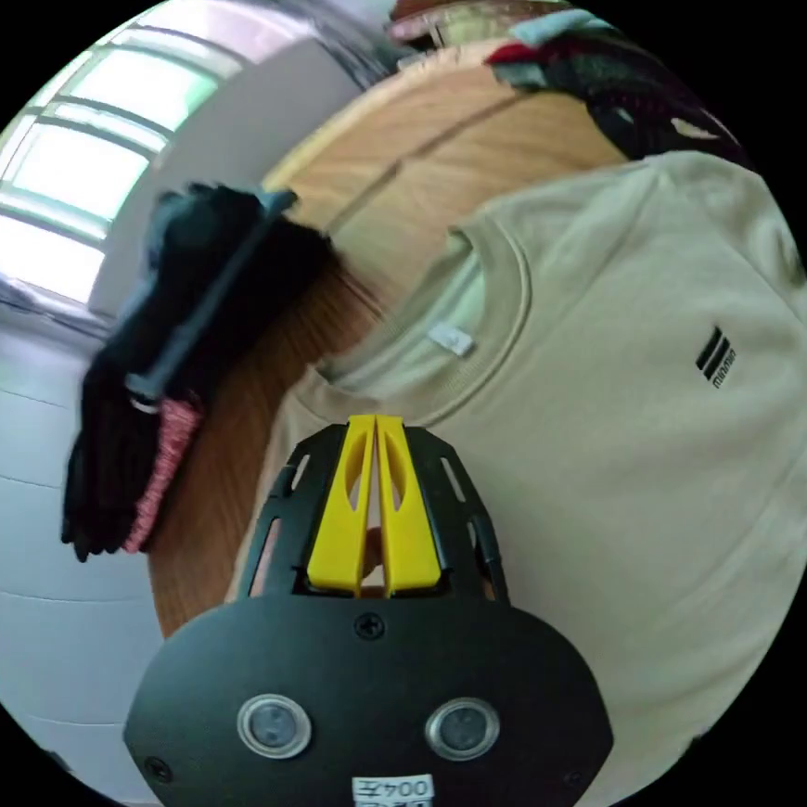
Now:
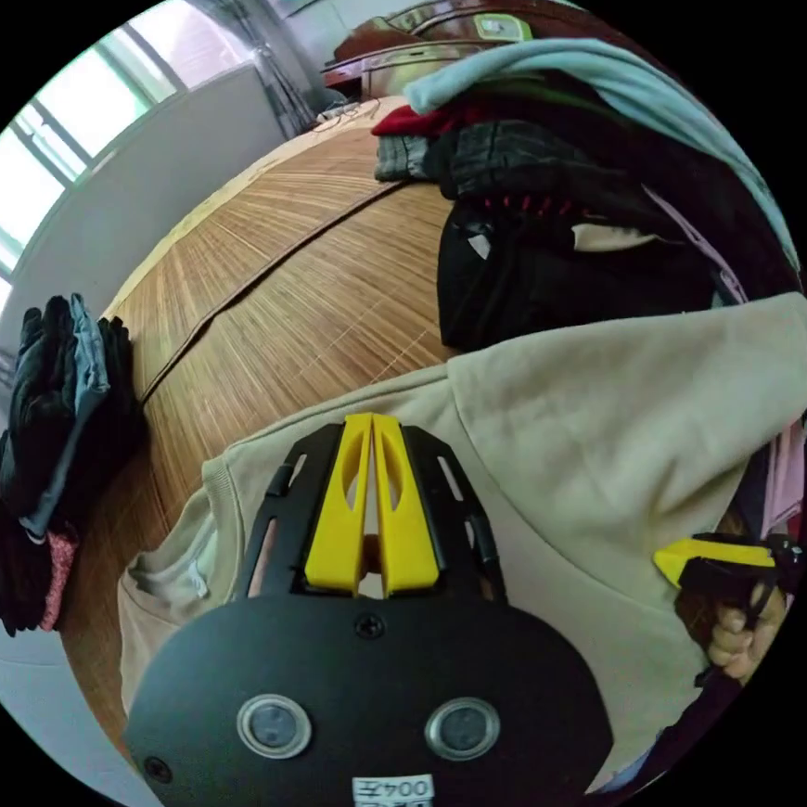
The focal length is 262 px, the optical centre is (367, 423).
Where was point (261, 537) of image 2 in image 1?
on the gripper
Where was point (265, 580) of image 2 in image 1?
on the gripper
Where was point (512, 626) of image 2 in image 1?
on the gripper
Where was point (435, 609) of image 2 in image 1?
on the gripper
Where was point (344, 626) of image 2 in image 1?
on the gripper
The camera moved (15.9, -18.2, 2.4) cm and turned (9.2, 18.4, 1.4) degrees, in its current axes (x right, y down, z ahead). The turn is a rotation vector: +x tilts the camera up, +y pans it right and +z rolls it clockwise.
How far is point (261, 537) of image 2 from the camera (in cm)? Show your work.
Same point in image 1: it moves with the camera, so can't triangulate
Depth by eye ~ 7.0 cm
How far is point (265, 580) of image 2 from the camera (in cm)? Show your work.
Same point in image 1: it moves with the camera, so can't triangulate
Depth by eye ~ 5.9 cm
